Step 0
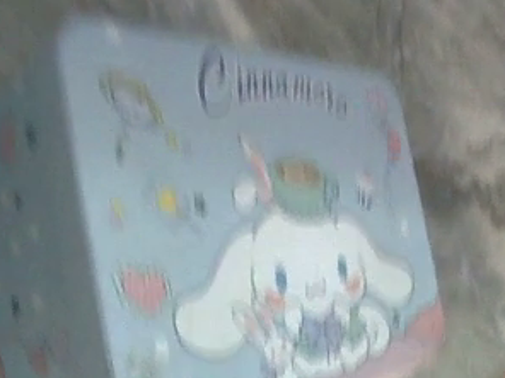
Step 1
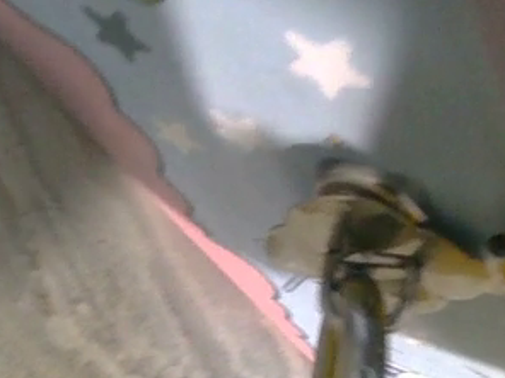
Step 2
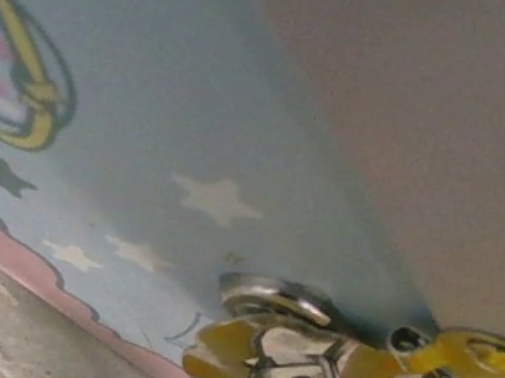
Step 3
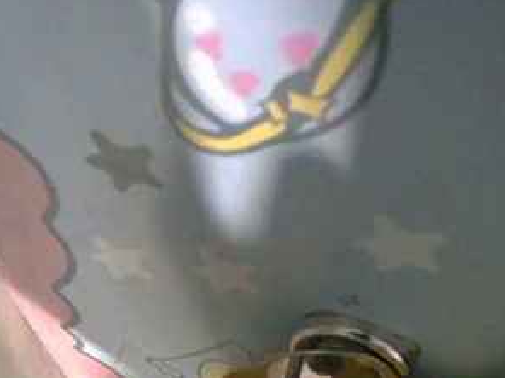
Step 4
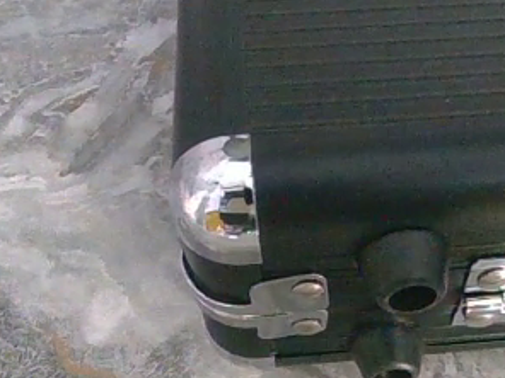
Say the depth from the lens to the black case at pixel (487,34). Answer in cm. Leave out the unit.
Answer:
12.0
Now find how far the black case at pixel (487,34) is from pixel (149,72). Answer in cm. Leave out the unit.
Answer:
12.7
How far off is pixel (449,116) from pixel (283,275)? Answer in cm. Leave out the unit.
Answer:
3.8
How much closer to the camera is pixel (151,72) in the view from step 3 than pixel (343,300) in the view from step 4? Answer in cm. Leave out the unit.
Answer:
6.4
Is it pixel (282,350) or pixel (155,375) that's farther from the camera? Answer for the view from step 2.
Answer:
pixel (155,375)
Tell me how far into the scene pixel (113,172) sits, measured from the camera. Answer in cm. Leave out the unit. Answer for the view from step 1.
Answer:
9.3
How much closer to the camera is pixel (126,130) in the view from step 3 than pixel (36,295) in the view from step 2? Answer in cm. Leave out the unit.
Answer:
3.2
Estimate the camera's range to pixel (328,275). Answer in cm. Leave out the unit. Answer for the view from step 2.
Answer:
6.4
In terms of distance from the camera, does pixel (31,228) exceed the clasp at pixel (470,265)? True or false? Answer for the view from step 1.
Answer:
True.
